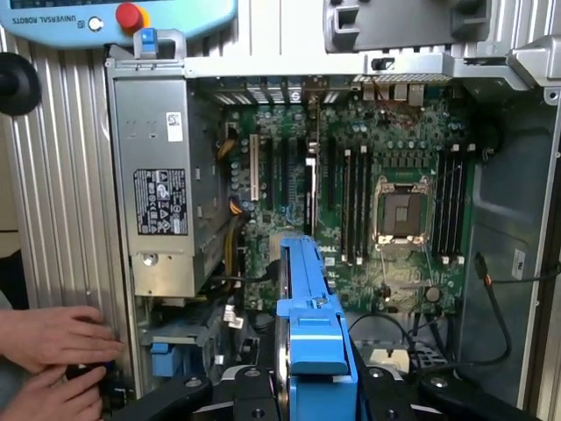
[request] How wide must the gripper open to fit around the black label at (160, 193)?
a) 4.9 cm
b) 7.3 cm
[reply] a
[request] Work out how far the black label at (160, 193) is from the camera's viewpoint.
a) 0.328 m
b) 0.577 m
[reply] a
